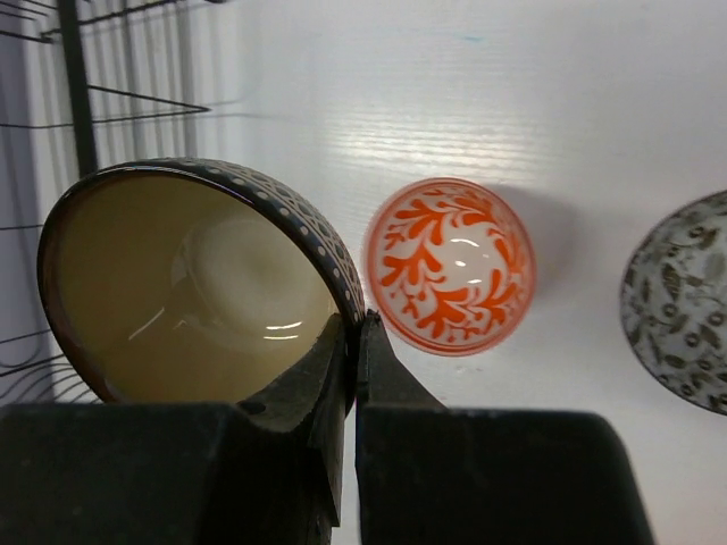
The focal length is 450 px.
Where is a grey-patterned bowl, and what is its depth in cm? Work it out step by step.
Pixel: (675, 278)
Edges: (673, 214), (673, 392)
Apparent size = 392 - 214 = 178 px
Real size ≈ 9.4 cm
Depth = focal length · real size / apparent size = 450 · 9.4 / 178 = 23.8 cm
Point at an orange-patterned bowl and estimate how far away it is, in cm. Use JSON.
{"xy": [450, 256], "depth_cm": 32.4}
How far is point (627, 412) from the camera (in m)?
0.299
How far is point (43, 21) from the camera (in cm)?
52.3
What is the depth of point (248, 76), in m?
0.397
